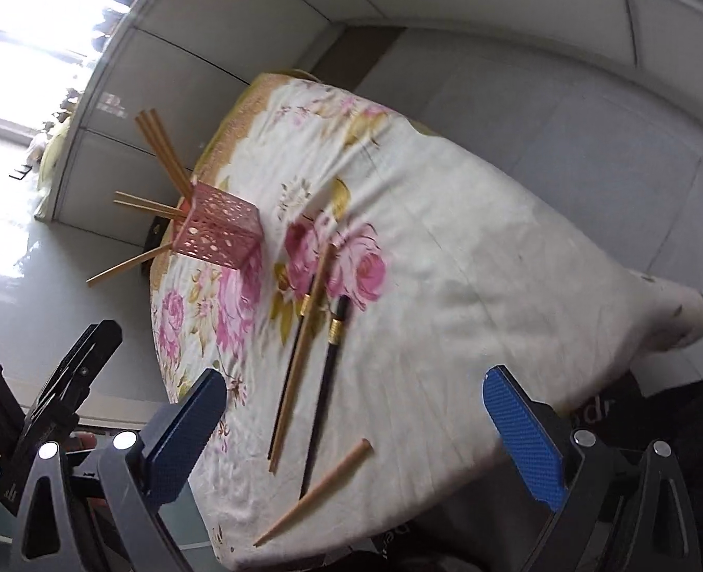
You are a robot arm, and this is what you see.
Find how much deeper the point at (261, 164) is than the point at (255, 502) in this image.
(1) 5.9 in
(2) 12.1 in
1
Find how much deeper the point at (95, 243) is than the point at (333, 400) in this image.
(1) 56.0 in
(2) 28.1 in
2
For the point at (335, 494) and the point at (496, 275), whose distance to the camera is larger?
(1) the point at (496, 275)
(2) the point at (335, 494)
2
